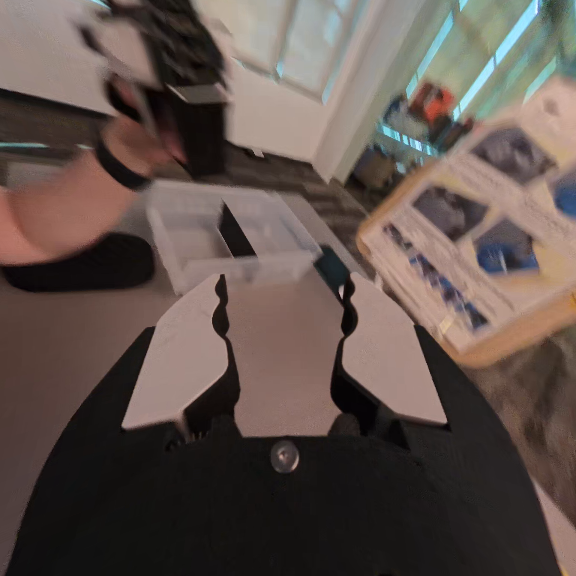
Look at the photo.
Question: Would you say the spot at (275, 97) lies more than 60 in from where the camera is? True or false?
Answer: true

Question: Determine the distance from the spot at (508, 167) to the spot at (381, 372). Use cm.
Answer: My estimate is 52.3 cm.

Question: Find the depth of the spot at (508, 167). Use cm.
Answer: 40.1 cm from the camera.

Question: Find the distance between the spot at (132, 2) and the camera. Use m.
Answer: The spot at (132, 2) sits about 0.183 m away.

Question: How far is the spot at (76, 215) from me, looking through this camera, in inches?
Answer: 12.7 in.

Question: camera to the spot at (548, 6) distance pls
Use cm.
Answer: Approximately 353.1 cm.

